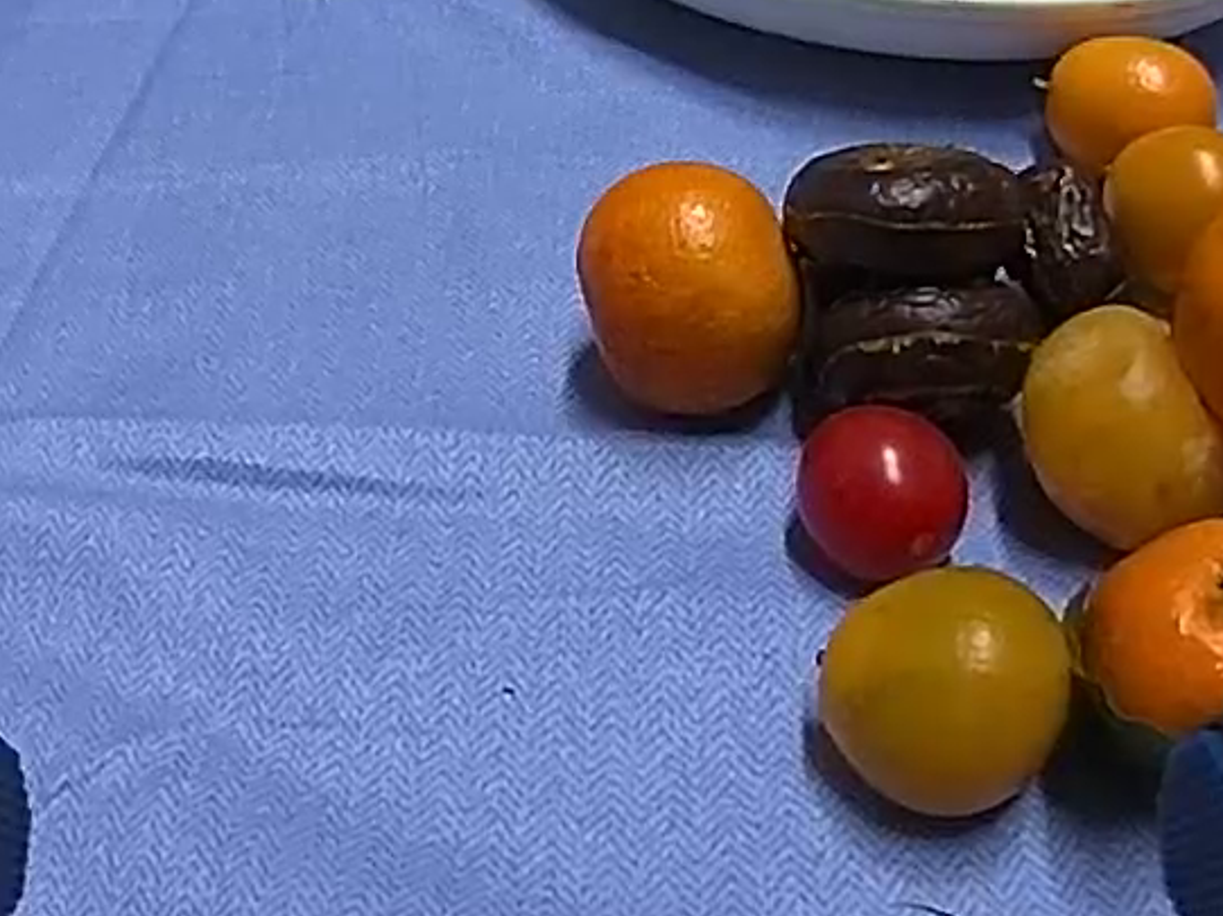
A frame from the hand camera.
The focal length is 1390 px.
Prompt: Drawing a vertical line through the fruits, how many of the yellow fruit located at (941,686) and the fruits lie strictly to its right in the picture: none or one?
Response: none

Prompt: Would choosing the fruits be an error if the request was for whichever of the fruits and the yellow fruit located at (941,686) is further right in the image?
Response: no

